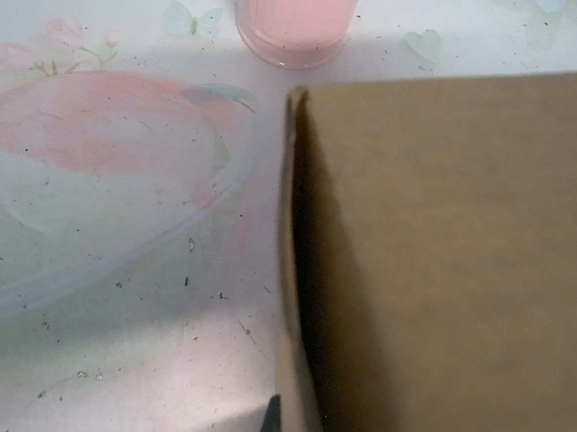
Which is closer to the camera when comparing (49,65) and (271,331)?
(271,331)

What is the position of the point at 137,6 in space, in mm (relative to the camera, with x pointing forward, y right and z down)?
(265, -120, -156)

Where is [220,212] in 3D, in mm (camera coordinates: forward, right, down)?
(225, -46, -2)

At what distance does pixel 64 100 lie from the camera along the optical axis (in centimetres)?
23.3

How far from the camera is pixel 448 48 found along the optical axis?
0.977 feet

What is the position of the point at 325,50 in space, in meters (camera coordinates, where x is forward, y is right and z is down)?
(0.259, 0.029, -0.120)

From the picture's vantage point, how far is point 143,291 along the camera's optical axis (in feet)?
0.668

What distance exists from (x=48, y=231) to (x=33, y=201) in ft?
0.070

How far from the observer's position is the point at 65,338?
0.191 m

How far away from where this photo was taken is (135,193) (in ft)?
0.725

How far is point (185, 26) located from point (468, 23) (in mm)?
255

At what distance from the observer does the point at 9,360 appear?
7.26 inches

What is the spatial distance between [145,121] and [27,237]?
0.100 m

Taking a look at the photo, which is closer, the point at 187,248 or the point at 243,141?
the point at 187,248

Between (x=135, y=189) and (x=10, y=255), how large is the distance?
7.8 centimetres

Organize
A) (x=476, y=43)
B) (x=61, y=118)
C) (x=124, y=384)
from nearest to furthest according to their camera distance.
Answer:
1. (x=124, y=384)
2. (x=61, y=118)
3. (x=476, y=43)

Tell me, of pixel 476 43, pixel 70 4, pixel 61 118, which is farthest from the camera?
pixel 476 43

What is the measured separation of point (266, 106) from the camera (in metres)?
0.253

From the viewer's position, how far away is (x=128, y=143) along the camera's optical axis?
0.230 meters

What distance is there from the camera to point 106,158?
8.87 inches

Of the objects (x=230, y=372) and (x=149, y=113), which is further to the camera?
(x=149, y=113)

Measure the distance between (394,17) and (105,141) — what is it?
0.261 meters

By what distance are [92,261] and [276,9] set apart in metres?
0.192
